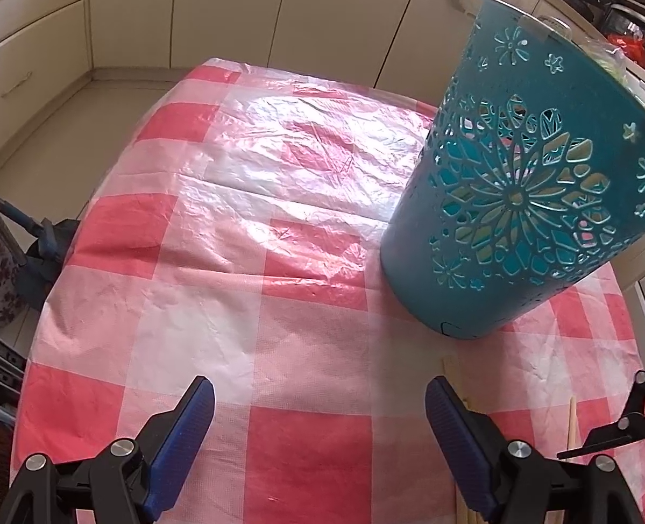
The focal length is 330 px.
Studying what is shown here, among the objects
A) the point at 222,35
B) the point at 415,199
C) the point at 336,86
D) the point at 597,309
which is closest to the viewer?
the point at 415,199

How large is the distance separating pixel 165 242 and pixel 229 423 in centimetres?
9.9

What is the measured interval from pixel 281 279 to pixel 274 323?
2.5 centimetres

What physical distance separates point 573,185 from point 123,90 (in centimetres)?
136.9

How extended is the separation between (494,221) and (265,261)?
0.12 metres

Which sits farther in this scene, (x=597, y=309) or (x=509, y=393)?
(x=597, y=309)

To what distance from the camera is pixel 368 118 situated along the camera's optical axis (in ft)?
0.98

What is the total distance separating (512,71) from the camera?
0.272 ft

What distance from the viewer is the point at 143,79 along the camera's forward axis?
1.02 metres

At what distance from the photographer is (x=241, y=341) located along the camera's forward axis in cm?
14.7

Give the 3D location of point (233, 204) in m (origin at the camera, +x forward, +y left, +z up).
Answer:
(0.192, 0.053, 0.035)

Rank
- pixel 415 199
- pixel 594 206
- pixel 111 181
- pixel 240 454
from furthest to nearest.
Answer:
pixel 111 181 → pixel 415 199 → pixel 240 454 → pixel 594 206

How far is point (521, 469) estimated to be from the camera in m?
0.06

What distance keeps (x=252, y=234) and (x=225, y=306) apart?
0.156ft

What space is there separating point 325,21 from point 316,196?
37.81 inches

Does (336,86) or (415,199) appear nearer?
(415,199)

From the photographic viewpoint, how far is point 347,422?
5.44 inches

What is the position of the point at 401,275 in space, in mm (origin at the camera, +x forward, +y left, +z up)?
(180, -44, -7)

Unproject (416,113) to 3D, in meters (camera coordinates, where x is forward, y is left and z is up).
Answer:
(0.335, -0.104, 0.167)

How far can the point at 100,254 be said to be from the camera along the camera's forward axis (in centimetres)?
14.8

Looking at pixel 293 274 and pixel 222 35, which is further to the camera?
pixel 222 35

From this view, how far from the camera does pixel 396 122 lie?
1.019ft

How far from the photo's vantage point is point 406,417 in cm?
14.6
